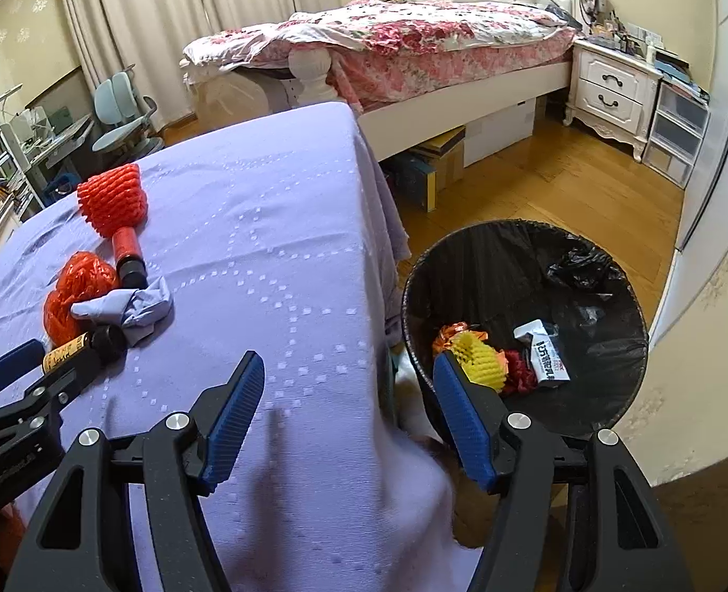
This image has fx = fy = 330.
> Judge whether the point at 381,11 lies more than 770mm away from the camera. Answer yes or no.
yes
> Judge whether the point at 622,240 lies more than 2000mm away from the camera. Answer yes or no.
no
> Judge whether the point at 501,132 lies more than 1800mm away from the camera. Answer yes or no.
no
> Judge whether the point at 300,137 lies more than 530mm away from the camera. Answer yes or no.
no
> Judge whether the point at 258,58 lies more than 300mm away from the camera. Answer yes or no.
yes
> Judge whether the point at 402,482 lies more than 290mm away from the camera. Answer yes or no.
no
